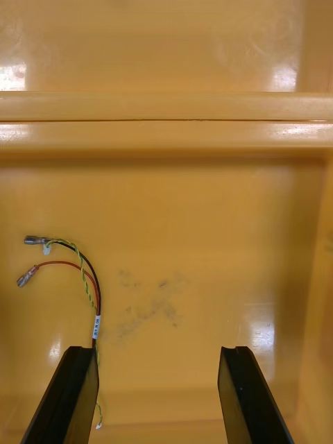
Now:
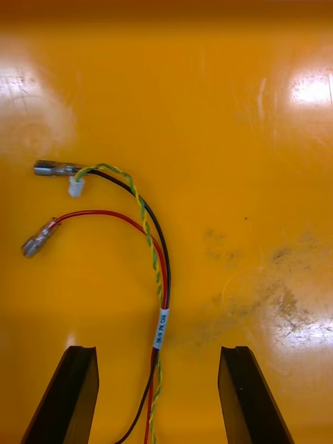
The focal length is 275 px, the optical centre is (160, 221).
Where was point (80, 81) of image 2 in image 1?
[48, 197]
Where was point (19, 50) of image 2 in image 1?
[16, 182]
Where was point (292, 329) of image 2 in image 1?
[175, 327]
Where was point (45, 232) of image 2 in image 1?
[30, 273]
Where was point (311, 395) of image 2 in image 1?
[192, 367]
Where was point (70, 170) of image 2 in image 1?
[43, 241]
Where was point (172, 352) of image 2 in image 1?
[105, 341]
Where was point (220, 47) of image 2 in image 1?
[120, 180]
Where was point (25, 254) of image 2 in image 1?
[18, 285]
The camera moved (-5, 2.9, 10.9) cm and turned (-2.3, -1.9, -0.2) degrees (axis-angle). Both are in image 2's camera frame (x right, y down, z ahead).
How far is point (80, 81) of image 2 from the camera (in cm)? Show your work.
In image 1: (48, 197)
Lens distortion: small
With the camera's turn undone = (48, 197) rotated by (2.3, 1.9, 0.2) degrees = (58, 186)
Shift in y = 186 − 81 = 105 px
Pixels from centre = 186 − 221 = -35 px
Depth = (focal length × move down − pixels from centre × move ahead) / shift = (275 × 2.9 − (-35) × 10.9) / 105 = (797.5 − (-381.5)) / 105 = 1179 / 105 = 11.2 cm
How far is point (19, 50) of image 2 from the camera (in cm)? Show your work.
In image 1: (16, 182)
Lens distortion: too large to triangulate
Depth by eye ≈ 11.0 cm
